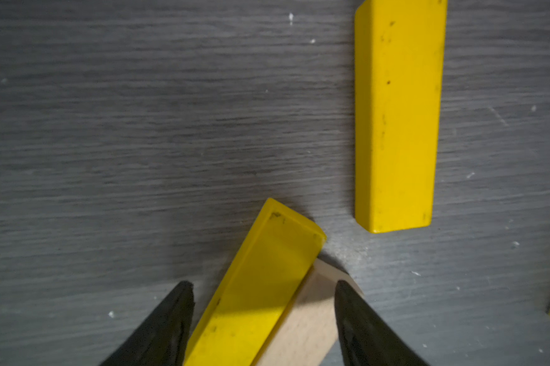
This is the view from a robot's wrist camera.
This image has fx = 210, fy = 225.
Question: For alignment with the yellow block at [400, 23], how much vertical motion in the tool frame does the gripper need?
a: down 100 mm
b: up 100 mm
Answer: b

Question: what depth is the yellow block at [400, 23] at
a: 74 mm
b: 36 mm
c: 8 mm
d: 17 mm
Answer: a

Question: how far left or right do the fingers have to go to be in line with the yellow block at [400, 23]
a: left 50 mm
b: right 50 mm
Answer: b

